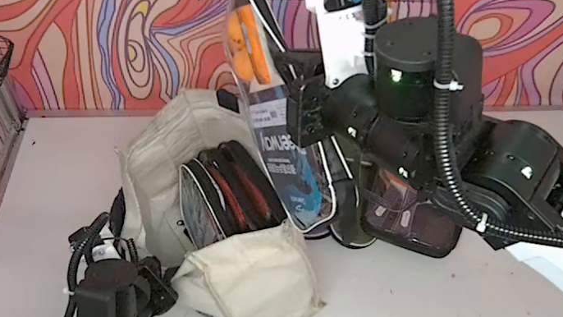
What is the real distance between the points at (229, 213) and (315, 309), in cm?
20.1
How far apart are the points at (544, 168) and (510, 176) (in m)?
0.031
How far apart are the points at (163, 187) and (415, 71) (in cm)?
69.6
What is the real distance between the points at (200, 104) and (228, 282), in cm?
28.7
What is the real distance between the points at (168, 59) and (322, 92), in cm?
73.2
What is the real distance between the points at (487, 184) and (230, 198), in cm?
55.0
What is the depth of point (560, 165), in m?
0.427
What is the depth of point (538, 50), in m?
1.167
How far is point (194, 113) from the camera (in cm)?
93.4
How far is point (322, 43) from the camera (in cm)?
48.9
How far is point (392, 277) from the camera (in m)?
0.996
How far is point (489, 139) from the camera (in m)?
0.442
